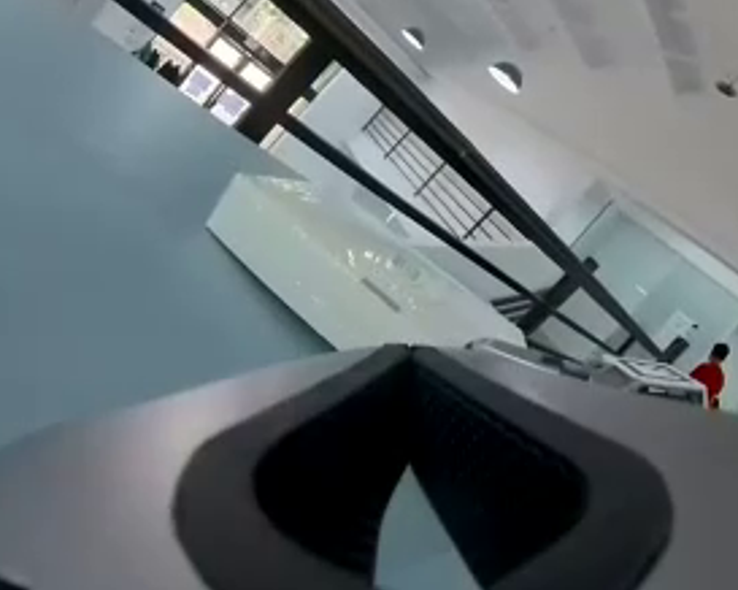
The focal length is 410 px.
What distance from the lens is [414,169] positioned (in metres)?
6.224

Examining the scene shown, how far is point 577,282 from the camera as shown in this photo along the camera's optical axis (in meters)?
1.541

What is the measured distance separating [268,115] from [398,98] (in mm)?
276

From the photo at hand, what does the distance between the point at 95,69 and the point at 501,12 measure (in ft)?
19.194

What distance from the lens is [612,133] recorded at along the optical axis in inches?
167.71

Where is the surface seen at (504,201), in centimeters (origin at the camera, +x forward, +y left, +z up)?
(107.9, -37.8, 24.8)

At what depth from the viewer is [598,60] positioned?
427.5 centimetres

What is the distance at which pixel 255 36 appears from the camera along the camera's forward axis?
5.761m

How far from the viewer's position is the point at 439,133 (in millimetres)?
863

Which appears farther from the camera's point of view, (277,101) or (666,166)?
(666,166)

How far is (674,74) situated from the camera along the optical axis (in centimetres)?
348.3

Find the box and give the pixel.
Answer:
(344,258)

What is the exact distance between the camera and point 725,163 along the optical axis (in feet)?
10.785

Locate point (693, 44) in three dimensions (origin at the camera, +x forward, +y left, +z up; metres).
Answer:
(2.767, -3.275, 2.261)

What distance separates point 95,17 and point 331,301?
674.9 centimetres

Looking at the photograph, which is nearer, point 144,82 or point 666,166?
point 144,82

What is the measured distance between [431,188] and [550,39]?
2878mm
